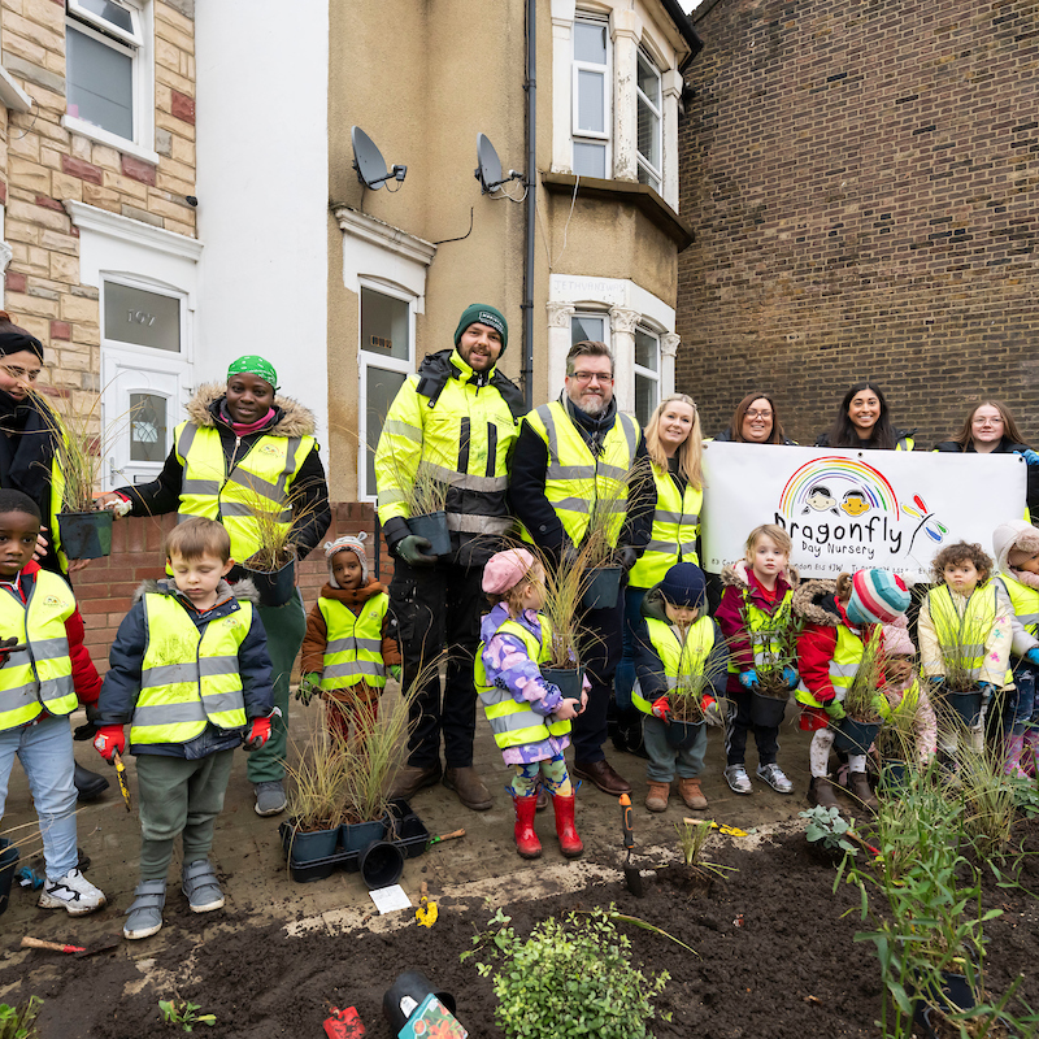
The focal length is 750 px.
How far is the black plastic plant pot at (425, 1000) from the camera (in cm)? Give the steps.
Edges: (383, 1004), (455, 1004)
Physical size ≈ 19.6 cm
Apparent size = 455 - 383 = 72 px
Distance = focal length · physical size / apparent size = 750 · 19.6 / 72 = 204.2 cm
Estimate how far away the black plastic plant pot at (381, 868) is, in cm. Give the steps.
Edges: (381, 840), (381, 888)
Physical size ≈ 18.2 cm
Apparent size = 888 - 840 = 48 px
Distance = focal length · physical size / apparent size = 750 · 18.2 / 48 = 284.4 cm
